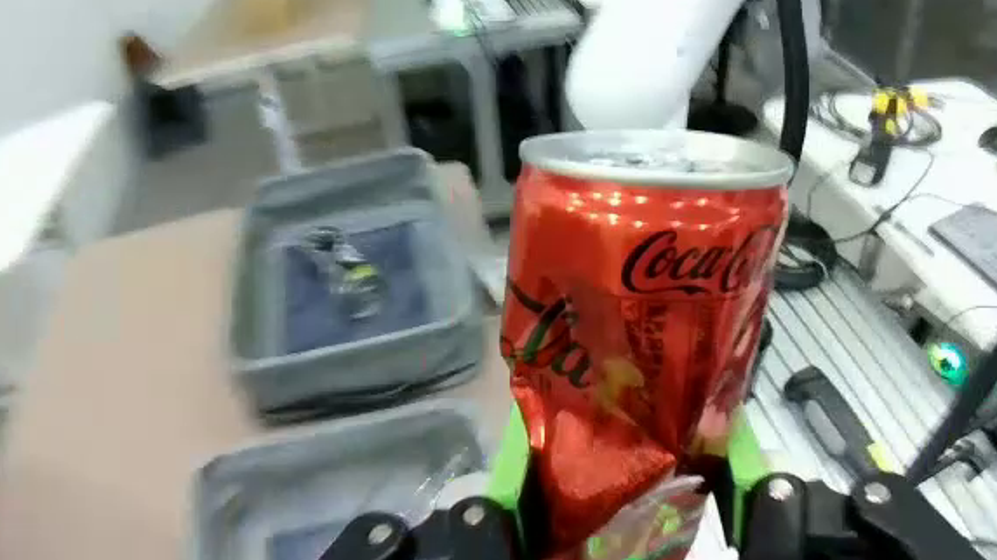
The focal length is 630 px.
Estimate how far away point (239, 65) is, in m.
1.438
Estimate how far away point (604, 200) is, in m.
0.096
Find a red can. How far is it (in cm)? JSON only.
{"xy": [644, 230], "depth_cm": 9.5}
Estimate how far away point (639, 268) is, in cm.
9.7
